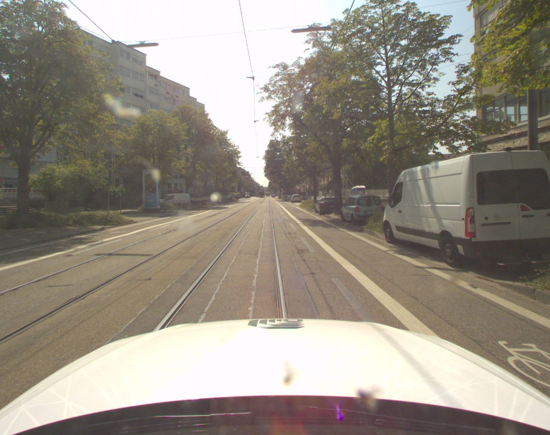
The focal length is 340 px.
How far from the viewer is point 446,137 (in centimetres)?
1202

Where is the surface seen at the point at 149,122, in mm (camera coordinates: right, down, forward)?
(-11990, -8901, 31226)

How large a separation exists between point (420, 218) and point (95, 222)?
16055mm

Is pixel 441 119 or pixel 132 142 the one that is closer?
pixel 441 119

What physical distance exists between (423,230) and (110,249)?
870 centimetres

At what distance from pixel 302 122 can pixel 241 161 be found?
164 feet

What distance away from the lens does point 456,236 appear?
7322 millimetres

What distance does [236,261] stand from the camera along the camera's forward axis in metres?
7.82

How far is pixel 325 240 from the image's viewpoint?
38.0ft

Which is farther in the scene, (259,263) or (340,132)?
(340,132)

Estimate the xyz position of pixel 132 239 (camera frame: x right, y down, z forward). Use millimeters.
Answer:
(-5083, 760, 11977)

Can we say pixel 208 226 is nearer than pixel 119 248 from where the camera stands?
No

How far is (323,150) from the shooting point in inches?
934

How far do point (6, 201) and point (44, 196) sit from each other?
594 centimetres

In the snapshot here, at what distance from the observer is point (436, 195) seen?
26.9 feet

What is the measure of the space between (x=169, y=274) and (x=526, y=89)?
29.1 feet

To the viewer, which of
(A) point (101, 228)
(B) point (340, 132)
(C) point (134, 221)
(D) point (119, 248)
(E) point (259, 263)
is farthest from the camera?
(C) point (134, 221)

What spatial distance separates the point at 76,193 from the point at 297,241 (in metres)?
25.0

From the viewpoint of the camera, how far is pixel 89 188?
2849 cm

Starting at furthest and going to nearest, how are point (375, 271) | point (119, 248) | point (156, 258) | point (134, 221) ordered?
point (134, 221) → point (119, 248) → point (156, 258) → point (375, 271)

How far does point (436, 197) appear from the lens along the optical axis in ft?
26.7

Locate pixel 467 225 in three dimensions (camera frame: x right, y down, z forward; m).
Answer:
(3.95, 0.15, 6.99)

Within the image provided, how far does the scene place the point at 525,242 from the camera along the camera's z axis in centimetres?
690
